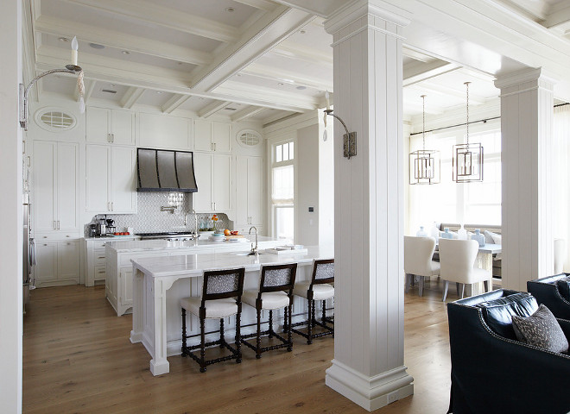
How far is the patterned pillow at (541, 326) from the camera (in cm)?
224.6
